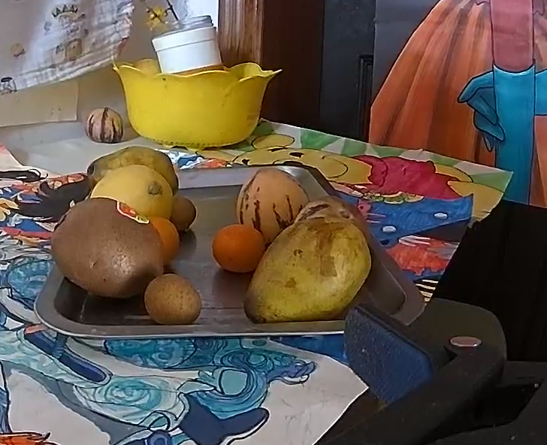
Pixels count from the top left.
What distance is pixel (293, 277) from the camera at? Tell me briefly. It's roughly 27.3 centimeters from the lens.
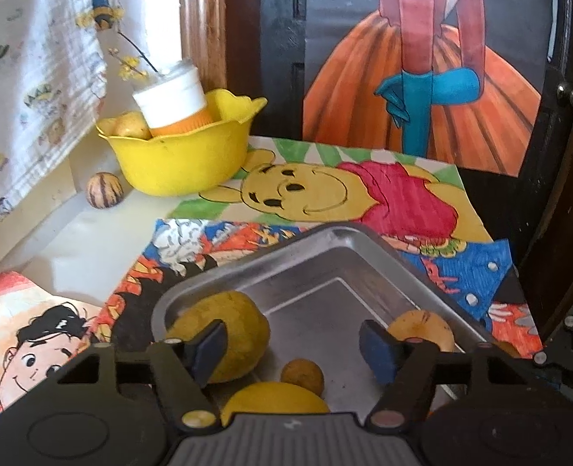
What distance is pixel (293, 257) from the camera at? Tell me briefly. It's roughly 28.0 centimeters from the lens.
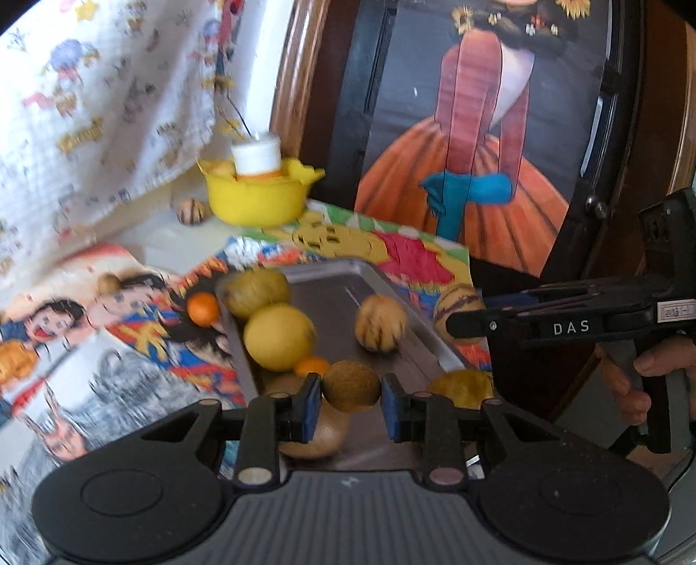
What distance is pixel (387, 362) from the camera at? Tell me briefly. It's roughly 30.0 centimeters from the lens.
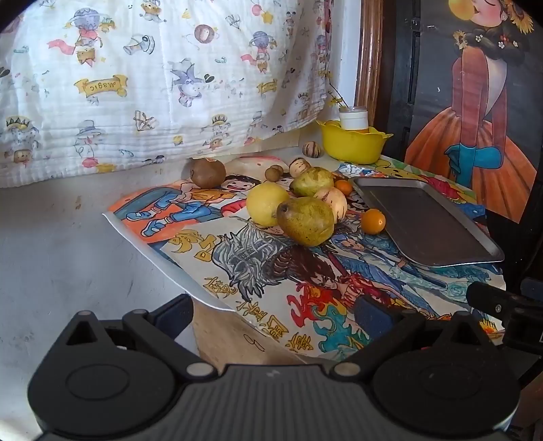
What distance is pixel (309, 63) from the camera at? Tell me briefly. It's roughly 53.1 centimeters from the lens.
